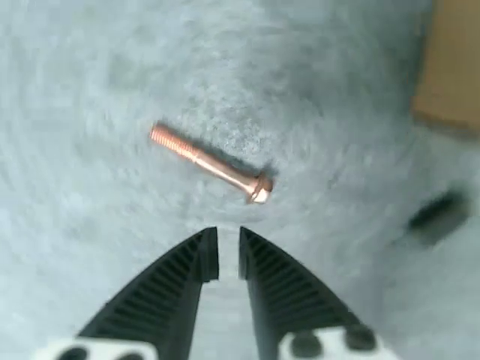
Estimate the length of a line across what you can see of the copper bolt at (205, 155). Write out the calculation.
Actual size ≈ 7.6 cm
Endpoints: (157, 123), (268, 196)
Size in pixels = √((268 − 157)² + (196 − 123)²) = 133 px
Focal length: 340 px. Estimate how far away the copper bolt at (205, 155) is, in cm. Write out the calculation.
Distance = focal length × actual size / size in pixels = 340 × 7.6 / 133 = 19.4 cm
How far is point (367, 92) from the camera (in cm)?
18.7
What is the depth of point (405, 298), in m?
0.234
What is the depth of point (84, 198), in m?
0.204
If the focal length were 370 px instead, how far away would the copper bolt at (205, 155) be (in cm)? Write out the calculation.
Distance = focal length × actual size / size in pixels = 370 × 7.6 / 133 = 21.1 cm
